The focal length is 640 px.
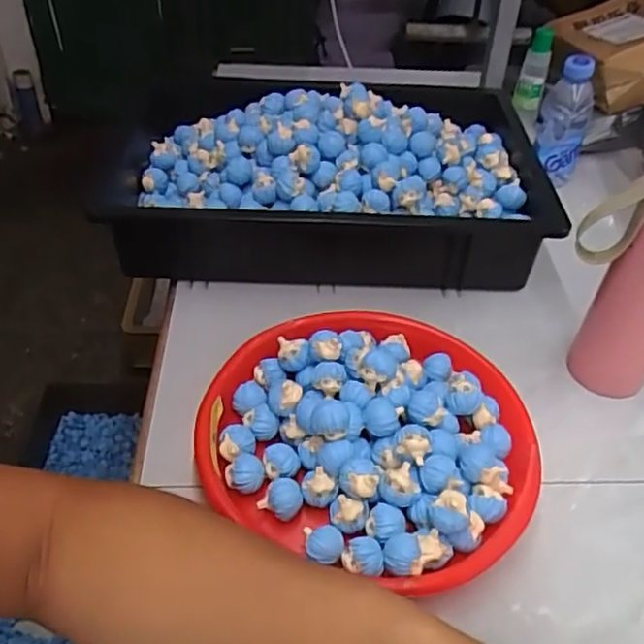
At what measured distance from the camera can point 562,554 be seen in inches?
18.01

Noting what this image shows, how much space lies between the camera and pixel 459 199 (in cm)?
67.2

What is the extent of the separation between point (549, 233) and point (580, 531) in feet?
0.876

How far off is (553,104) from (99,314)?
121.3cm

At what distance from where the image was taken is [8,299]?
1.556 meters

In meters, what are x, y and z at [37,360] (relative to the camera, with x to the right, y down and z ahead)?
(-0.680, 0.092, 1.539)

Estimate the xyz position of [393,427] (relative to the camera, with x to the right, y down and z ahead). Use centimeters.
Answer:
(5.3, 7.8, 47.7)

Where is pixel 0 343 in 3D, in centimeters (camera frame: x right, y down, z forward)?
(-76.7, 5.2, 153.6)

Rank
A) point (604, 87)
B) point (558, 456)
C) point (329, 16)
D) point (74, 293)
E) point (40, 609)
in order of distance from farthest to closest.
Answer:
1. point (329, 16)
2. point (74, 293)
3. point (604, 87)
4. point (558, 456)
5. point (40, 609)

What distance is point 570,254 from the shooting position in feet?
2.086

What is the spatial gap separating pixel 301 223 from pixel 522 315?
239 millimetres

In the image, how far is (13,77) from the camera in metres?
2.046

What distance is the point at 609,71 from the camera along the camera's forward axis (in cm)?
83.4

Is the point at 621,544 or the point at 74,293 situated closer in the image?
the point at 621,544

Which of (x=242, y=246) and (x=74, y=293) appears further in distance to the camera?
(x=74, y=293)

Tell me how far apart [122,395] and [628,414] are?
1.071m

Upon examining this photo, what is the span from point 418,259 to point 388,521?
0.274m

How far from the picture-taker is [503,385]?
0.527 meters

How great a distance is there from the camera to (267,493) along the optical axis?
0.458 metres

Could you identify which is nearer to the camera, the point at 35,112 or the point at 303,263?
the point at 303,263

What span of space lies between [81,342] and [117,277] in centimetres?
23.1

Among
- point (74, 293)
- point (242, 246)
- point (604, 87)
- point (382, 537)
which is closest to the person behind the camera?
point (382, 537)

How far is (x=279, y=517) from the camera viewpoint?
454mm
